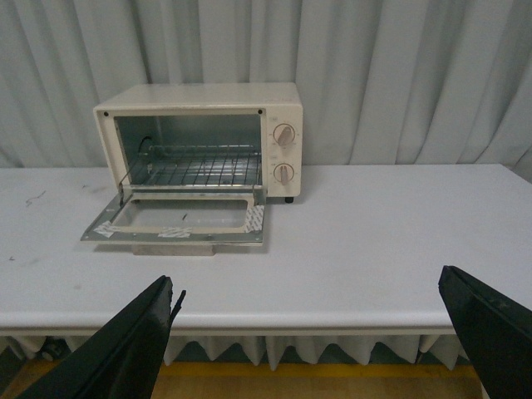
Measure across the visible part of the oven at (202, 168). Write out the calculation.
Physical size: about 35.3 cm
Opposite edges: (109, 168), (300, 168)
Size in pixels = 300 - 109 = 191 px
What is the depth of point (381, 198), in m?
0.714
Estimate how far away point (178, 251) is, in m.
0.526
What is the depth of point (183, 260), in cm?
51.9
